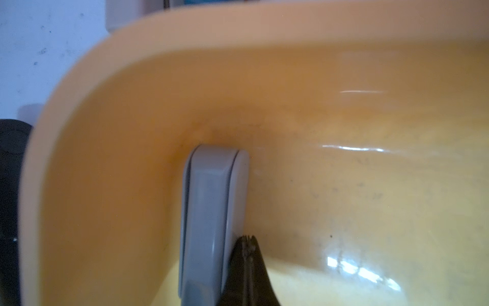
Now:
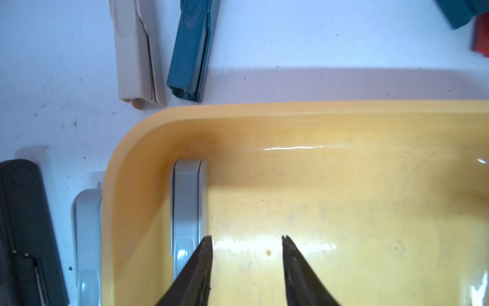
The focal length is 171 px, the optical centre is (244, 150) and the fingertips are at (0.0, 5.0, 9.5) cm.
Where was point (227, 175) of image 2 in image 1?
[275, 183]
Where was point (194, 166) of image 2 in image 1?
[225, 158]
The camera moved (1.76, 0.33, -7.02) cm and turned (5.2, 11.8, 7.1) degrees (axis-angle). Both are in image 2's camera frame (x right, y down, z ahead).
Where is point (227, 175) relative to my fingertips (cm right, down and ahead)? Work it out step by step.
In image 1: (275, 183)
Lens distortion: small
With the camera's turn undone = (275, 183) rotated by (-5.2, -11.8, -7.1) degrees = (245, 197)
Parallax in y = 197 - 175 = 22 px
Pixels from centre = 197 - 150 = 47 px
Depth = (focal length * move down - pixels from centre * move ahead) / parallax = (171 * 0.33 - 47 * (-7.02)) / 22 = (56.43 - (-329.94)) / 22 = 386.37 / 22 = 17.6 cm
Right of the camera ≈ -1.8 cm
Down from the camera ≈ 2.3 cm
Offset = (right, down, depth) - fingertips = (-1.8, 2.3, 17.6) - (0.0, 5.0, 9.5) = (-1.8, -2.7, 8.1) cm
Would the fingertips close on that exact spot? no
